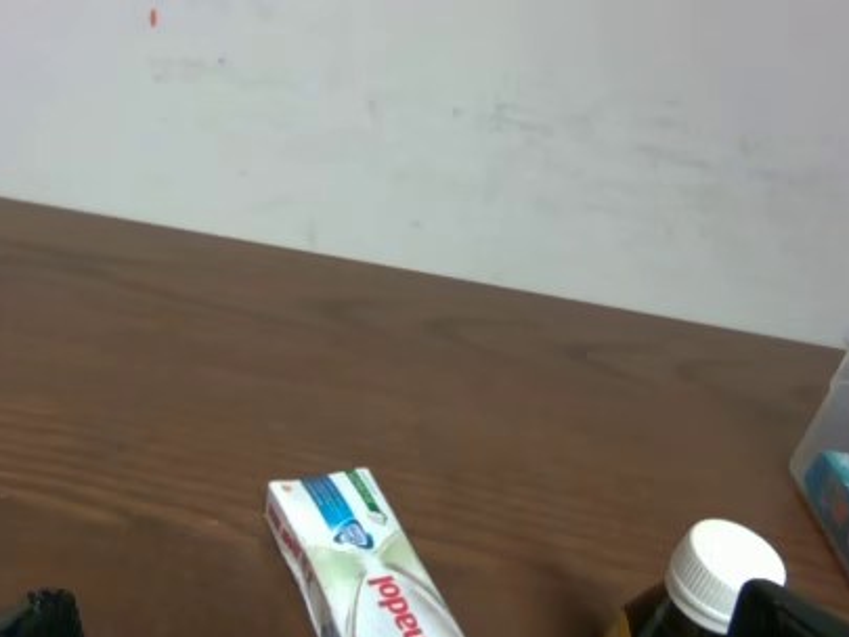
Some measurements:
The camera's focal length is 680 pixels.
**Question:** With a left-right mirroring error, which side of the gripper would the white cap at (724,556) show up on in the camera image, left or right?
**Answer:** left

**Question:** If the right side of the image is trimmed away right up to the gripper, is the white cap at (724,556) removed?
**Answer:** yes

